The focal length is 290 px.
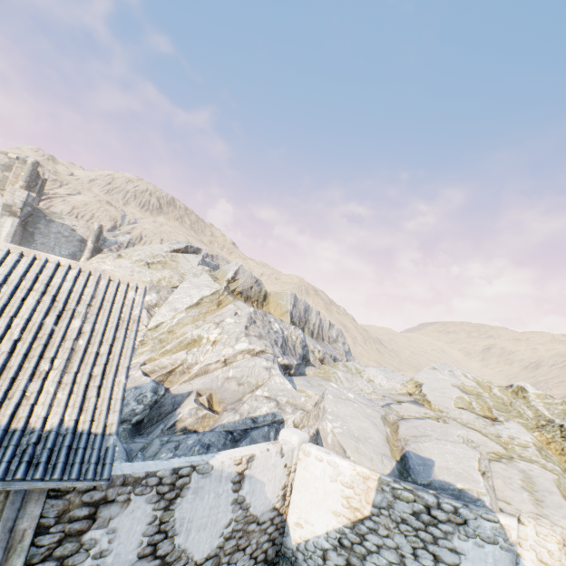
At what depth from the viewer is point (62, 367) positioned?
4678 millimetres

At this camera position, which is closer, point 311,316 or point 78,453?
point 78,453

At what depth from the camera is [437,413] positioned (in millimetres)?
13868

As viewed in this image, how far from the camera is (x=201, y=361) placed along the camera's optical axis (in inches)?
686

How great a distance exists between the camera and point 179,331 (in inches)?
980

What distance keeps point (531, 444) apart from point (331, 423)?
24.7 feet

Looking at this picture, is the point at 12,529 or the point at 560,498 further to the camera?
the point at 560,498

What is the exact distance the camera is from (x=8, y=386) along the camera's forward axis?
4.16m

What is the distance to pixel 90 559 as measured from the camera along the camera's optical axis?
4.69 m

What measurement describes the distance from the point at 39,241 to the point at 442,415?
40996 millimetres

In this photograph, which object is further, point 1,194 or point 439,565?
point 1,194

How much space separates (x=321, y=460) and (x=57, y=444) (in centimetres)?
650

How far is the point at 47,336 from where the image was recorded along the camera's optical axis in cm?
484

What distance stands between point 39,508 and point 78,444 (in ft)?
3.22

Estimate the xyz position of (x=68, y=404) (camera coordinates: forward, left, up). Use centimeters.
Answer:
(442, 327, -186)

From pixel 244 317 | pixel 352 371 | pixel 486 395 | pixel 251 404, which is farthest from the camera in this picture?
pixel 352 371

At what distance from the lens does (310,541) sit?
774cm

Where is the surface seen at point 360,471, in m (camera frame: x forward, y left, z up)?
(7.78, -2.08, -5.06)

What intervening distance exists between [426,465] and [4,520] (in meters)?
9.72

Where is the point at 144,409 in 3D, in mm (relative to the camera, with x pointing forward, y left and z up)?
(14795, 7057, -6473)

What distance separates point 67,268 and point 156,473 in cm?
438

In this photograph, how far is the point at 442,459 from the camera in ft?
28.9

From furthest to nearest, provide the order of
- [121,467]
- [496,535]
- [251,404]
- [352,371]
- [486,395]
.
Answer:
[352,371] → [486,395] → [251,404] → [496,535] → [121,467]
